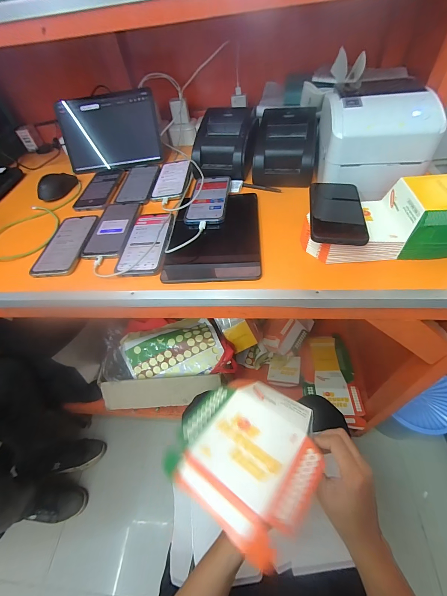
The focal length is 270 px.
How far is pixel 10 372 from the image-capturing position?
78.5cm

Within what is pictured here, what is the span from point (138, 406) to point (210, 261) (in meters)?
0.675

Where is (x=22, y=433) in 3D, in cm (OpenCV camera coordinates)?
(-65.7, 44.0, 87.7)

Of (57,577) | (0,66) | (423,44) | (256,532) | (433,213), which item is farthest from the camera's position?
(57,577)

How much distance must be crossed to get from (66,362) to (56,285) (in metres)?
0.471

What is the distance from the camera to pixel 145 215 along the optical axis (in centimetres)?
55.8

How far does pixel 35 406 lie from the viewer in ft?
2.928

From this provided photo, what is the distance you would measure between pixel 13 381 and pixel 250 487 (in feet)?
2.724

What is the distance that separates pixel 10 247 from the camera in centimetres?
57.0

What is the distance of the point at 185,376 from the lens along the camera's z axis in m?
0.896

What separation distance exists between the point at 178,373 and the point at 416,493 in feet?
2.917

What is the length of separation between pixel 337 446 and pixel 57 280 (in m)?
0.497

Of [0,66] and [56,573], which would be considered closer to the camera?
[0,66]

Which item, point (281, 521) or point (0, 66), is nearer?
point (281, 521)

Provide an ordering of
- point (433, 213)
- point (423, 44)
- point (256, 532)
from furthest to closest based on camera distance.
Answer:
point (423, 44) → point (433, 213) → point (256, 532)

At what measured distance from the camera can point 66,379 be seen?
3.238 ft

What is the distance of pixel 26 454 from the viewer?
2.951 feet

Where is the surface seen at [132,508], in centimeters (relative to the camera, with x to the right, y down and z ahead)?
(-33.7, 77.5, 99.2)

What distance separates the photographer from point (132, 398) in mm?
897

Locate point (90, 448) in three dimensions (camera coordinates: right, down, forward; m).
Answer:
(-0.525, 0.597, 1.065)

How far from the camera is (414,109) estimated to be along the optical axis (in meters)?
0.420

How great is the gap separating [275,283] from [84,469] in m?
1.082

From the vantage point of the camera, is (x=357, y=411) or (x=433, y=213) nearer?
(x=433, y=213)
